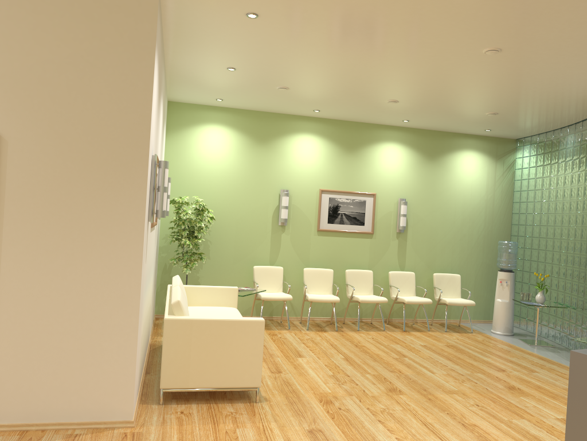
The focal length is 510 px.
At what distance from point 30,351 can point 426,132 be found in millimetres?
7107

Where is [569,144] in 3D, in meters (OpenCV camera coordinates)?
(4.23, -1.15, 7.79)

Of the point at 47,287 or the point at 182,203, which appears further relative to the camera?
the point at 182,203

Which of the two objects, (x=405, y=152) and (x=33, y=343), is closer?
(x=33, y=343)

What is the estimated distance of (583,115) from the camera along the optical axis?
7.13 metres

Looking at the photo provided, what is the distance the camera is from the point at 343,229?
852cm

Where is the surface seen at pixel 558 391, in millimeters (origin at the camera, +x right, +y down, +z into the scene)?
(2808, 1812, 5383)

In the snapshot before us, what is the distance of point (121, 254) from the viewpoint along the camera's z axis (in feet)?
12.5

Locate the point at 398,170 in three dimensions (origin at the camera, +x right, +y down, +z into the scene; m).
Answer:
(1.80, -0.86, 8.73)

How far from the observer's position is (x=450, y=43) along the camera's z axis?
15.4ft

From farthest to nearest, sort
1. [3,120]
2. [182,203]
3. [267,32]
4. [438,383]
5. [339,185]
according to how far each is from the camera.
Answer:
[339,185]
[182,203]
[438,383]
[267,32]
[3,120]

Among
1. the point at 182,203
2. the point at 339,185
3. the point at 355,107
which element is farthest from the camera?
the point at 339,185

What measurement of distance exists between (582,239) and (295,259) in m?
4.25

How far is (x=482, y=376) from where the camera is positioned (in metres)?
5.78

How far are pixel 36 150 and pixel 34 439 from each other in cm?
204

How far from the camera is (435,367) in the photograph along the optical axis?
19.8ft

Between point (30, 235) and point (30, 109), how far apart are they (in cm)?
91

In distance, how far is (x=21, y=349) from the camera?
3676 millimetres

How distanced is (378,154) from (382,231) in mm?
1310

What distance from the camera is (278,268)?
8.13m

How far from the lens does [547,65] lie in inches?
201

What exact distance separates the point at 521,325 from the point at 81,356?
7.49 m

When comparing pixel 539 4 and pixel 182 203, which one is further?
pixel 182 203
